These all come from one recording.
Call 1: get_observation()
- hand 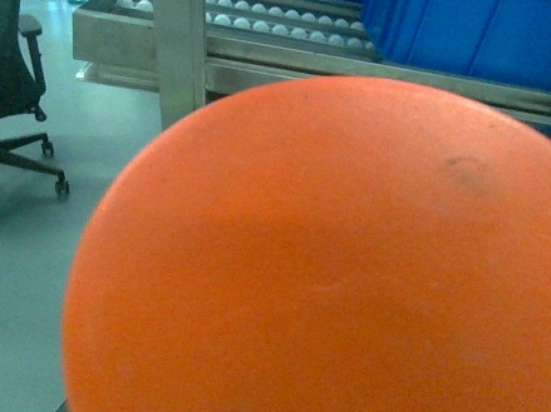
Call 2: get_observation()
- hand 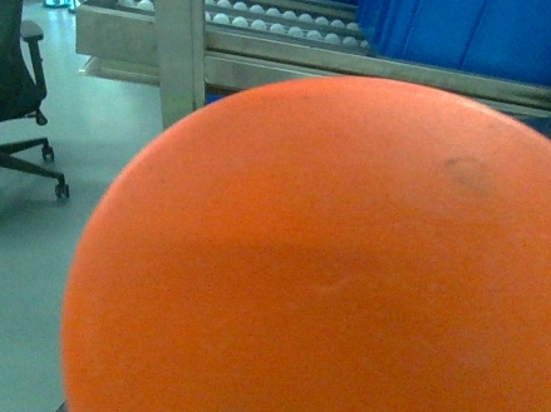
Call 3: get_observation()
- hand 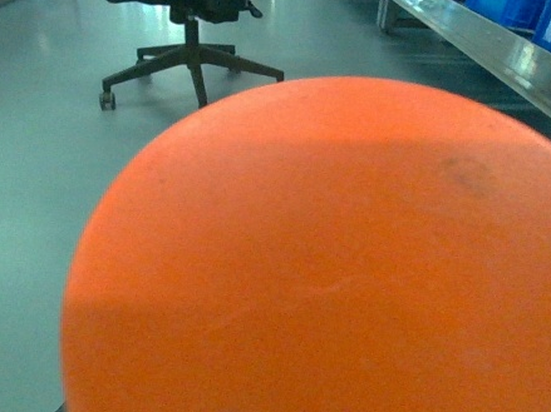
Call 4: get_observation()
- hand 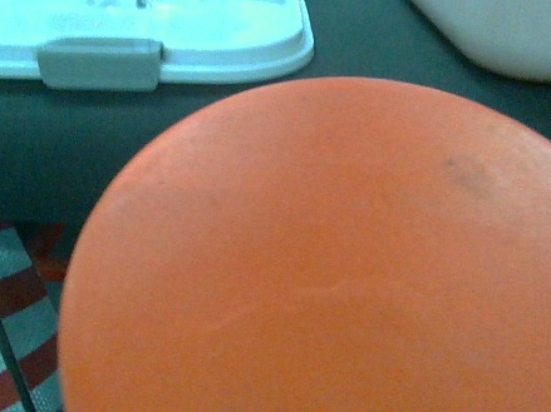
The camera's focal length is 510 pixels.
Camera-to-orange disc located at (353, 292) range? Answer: 6.1 cm
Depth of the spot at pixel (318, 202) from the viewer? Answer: 6.9 cm
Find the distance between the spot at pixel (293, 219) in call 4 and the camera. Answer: 6.7 cm
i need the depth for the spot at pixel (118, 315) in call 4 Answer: 6.1 cm
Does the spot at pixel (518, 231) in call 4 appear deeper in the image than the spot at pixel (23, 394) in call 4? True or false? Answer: False
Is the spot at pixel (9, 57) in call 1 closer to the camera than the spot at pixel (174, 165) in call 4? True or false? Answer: False
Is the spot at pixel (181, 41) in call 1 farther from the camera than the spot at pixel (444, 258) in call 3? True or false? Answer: True
